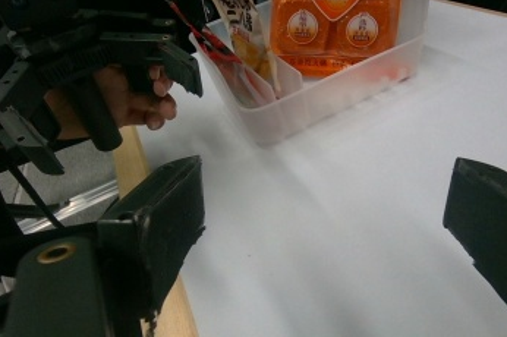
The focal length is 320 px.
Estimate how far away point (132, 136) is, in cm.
40.5
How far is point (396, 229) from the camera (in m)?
0.233
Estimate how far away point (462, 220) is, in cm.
8.4
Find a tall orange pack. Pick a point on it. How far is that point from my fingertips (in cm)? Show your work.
Where the fingertips would meet: pixel (317, 179), depth ≈ 11.2 cm
Tall orange pack: pixel (334, 21), depth ≈ 36.2 cm
Forward = object depth − fingertip depth = 36.2 − 11.2 = 25.0 cm
Right of the fingertips ≈ 3.9 cm
Down from the fingertips ≈ -16.5 cm
Distance = √(forward² + right² + down²) = √(25.0² + 3.9² + (-16.5)²) = 30.2 cm
